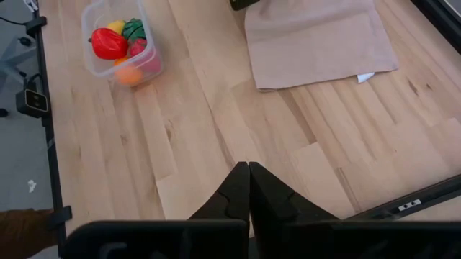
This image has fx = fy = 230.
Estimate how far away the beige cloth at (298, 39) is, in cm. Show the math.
Actual size ≈ 23.0 cm
Endpoints: (248, 48), (383, 26)
Size in pixels = sqrt((383 - 248)^2 + (48 - 26)^2) = 137 px
Depth = focal length * actual size / size in pixels = 230 * 23.0 / 137 = 38.6 cm
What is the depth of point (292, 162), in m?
0.37
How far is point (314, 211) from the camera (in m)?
0.06
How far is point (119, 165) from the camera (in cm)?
43.6
